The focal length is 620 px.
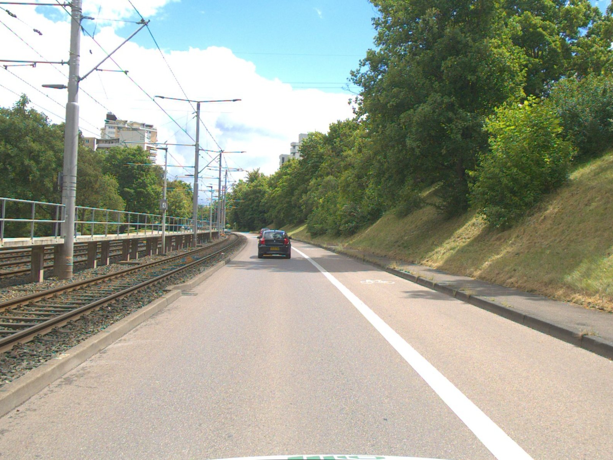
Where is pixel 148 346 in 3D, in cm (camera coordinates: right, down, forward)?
(-203, 143, 798)

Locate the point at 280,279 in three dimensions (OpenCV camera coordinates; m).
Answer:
(-0.80, 1.46, 19.28)

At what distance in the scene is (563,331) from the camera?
901 cm

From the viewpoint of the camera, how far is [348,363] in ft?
23.6

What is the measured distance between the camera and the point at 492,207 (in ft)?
69.9

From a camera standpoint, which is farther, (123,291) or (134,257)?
(134,257)

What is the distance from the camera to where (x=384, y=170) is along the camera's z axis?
99.8ft

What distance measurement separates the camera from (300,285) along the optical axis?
56.8ft

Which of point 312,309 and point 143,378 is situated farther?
point 312,309

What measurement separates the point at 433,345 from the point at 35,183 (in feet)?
144

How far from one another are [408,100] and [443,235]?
694 centimetres

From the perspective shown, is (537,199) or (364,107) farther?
(364,107)

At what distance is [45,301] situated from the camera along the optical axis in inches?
497

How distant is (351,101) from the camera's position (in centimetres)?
3148

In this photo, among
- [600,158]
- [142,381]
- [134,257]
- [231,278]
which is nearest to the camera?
[142,381]

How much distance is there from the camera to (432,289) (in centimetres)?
1618

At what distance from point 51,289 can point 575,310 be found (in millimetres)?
11698

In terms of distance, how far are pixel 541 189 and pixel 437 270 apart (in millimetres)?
4356

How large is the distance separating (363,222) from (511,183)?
1254 inches

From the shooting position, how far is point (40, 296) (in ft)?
41.1

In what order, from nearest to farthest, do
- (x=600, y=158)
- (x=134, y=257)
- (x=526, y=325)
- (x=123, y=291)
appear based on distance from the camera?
(x=526, y=325) → (x=123, y=291) → (x=600, y=158) → (x=134, y=257)

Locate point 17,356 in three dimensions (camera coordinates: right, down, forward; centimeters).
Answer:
(-347, 144, 742)

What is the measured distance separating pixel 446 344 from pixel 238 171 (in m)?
40.5
